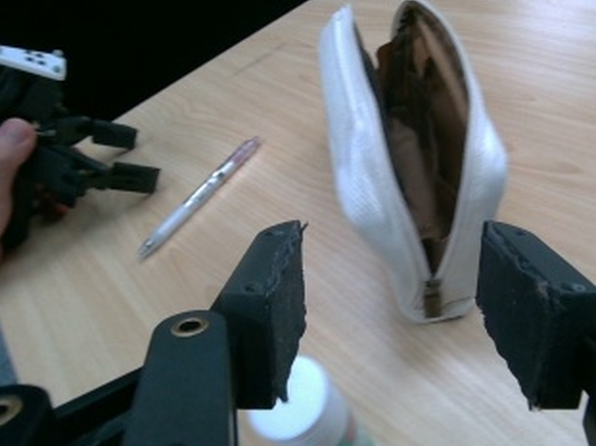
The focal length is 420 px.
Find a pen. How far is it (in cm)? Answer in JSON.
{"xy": [196, 200], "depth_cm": 34.4}
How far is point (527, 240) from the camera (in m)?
0.090
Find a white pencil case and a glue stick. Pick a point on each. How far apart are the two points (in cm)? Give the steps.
White pencil case: pixel (428, 98), depth: about 25.5 cm
Glue stick: pixel (311, 425), depth: about 12.0 cm
Offset in the image plane: about 14.8 cm
Depth offset = 25.5 - 12.0 = 13.5 cm
Straight-line distance = sqrt(offset in the image plane^2 + depth offset^2) = sqrt(14.8^2 + 13.5^2) = 20.0 cm
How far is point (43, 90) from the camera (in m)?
0.322
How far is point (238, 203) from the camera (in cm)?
34.1
